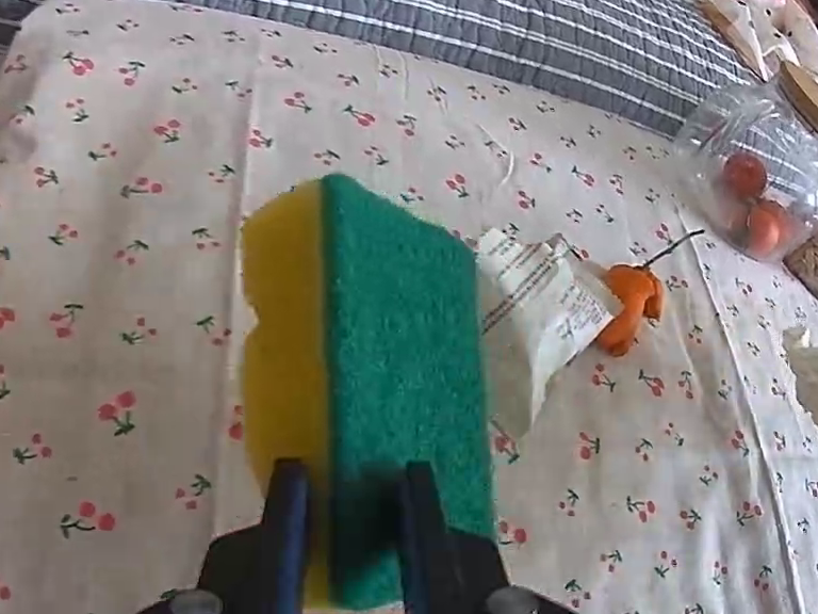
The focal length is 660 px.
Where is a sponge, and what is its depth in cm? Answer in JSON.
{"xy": [364, 380], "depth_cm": 12.3}
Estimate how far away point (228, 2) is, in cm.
38.2
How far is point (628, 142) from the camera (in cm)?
44.0
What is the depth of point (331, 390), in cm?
12.0
